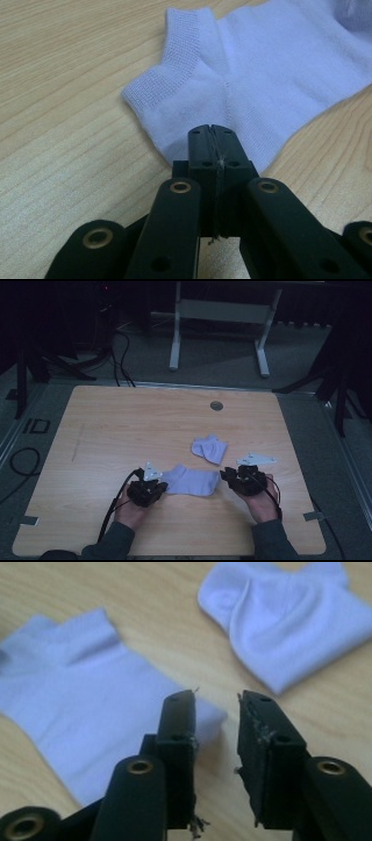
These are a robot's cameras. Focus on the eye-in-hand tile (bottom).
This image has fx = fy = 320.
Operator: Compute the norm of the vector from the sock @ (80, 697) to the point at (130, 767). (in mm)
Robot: 128 mm
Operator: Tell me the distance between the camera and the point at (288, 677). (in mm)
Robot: 172 mm
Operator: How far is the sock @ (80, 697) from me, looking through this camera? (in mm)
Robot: 189 mm
